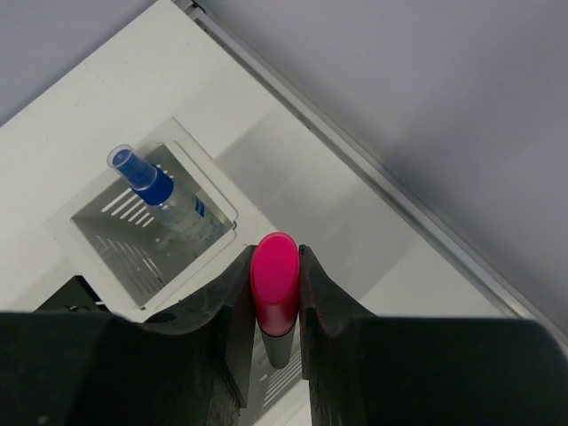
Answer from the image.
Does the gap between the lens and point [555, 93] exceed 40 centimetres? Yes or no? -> No.
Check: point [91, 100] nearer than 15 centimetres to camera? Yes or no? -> No.
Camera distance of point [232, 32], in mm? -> It's about 410 millimetres away.
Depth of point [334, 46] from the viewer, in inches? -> Looks like 11.6 inches.
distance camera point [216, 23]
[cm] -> The depth is 41.1 centimetres.
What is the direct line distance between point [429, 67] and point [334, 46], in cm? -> The distance is about 9.4 centimetres.
